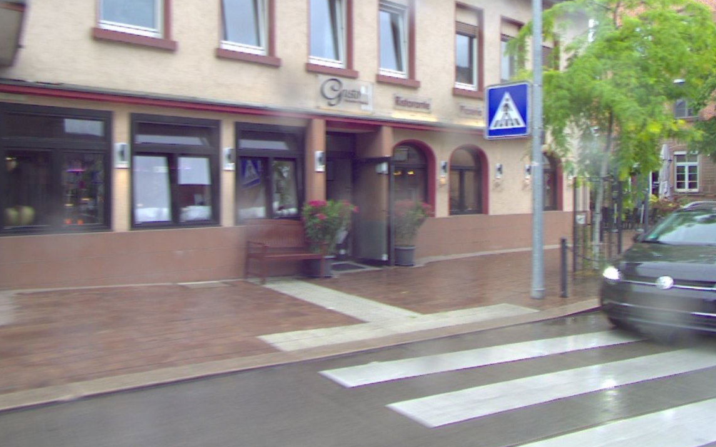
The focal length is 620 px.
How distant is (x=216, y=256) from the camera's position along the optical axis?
31.8 ft

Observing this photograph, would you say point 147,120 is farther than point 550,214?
No

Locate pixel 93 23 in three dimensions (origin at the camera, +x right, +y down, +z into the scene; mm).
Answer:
(-3713, -2695, 8230)

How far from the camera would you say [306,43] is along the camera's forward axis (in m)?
11.0

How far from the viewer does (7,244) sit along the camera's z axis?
24.8 ft

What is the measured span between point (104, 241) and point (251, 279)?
2535 millimetres

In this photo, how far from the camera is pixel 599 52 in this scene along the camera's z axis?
35.6 feet

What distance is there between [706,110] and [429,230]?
21191 mm

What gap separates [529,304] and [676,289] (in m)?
2.09

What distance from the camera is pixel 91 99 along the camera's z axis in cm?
830

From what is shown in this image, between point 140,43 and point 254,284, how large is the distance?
4.02 metres

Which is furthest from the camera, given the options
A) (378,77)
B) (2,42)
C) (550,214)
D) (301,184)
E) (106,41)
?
(550,214)

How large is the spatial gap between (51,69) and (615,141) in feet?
29.5

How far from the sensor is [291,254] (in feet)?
35.2

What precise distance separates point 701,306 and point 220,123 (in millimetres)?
6953

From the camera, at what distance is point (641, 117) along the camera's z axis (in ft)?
30.4

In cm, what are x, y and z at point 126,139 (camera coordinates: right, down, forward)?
(-338, -117, 865)

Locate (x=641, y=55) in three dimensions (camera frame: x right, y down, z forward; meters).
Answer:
(4.84, -2.79, 10.84)

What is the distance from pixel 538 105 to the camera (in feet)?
37.4

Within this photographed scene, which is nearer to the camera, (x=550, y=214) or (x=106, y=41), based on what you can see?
(x=106, y=41)

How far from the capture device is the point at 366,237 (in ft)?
41.1

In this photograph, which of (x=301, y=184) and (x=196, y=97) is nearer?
(x=196, y=97)

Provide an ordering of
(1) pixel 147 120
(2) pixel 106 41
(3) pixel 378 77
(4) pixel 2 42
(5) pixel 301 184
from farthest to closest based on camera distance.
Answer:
(3) pixel 378 77, (5) pixel 301 184, (1) pixel 147 120, (2) pixel 106 41, (4) pixel 2 42
